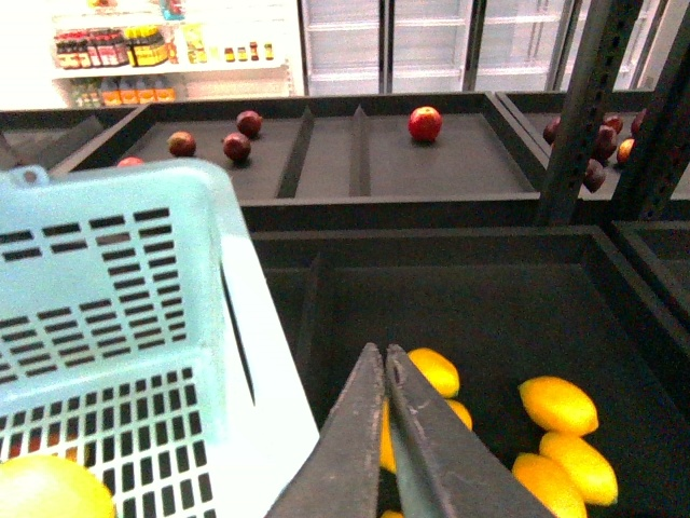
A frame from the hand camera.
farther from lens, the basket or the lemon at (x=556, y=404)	the lemon
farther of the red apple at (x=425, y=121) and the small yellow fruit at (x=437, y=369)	the red apple
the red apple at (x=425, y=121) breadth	3.4 inches
